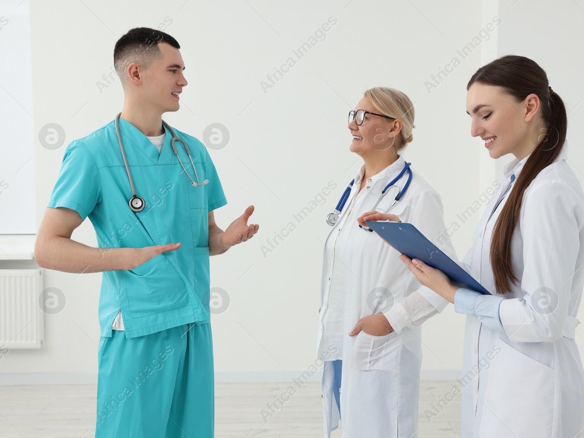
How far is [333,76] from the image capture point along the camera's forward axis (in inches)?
128

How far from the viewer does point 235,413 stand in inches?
116

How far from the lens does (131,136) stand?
152 centimetres

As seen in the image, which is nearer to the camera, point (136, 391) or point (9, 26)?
point (136, 391)

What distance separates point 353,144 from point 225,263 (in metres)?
1.78

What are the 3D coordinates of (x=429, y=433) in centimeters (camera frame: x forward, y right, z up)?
(265, 76, -118)

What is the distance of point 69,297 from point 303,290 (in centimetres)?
163

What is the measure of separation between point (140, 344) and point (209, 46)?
2380 mm

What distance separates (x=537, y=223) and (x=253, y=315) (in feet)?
8.46

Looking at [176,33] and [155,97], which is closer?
[155,97]

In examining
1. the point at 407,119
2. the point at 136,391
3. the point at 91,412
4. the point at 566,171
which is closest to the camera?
the point at 566,171

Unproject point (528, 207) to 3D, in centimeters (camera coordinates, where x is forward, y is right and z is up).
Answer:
(106, 53, 2)

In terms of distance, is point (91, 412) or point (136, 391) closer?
point (136, 391)

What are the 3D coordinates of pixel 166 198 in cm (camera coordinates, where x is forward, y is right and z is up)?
(151, -39, 6)

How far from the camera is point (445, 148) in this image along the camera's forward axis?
3.31 m

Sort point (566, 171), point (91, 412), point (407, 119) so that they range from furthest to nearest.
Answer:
point (91, 412) → point (407, 119) → point (566, 171)

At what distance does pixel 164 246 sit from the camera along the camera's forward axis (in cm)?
138

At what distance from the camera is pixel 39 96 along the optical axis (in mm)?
3268

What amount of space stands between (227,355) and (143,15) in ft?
7.81

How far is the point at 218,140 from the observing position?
130 inches

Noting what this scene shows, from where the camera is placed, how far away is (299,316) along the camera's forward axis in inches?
134

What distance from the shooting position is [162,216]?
1493mm

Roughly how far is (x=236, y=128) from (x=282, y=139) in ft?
1.04
